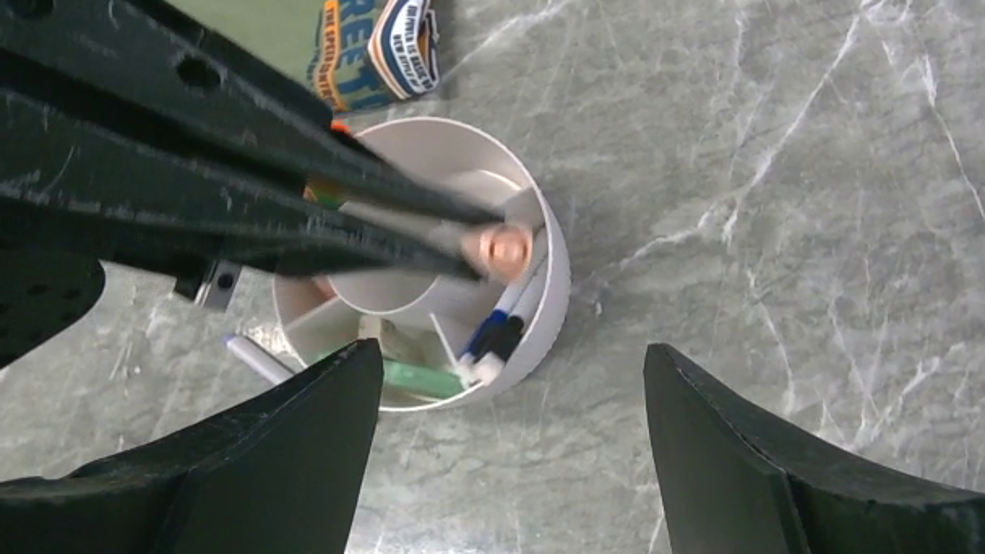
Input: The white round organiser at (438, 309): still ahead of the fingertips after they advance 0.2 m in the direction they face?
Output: nope
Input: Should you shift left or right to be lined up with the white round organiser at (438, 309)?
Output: left
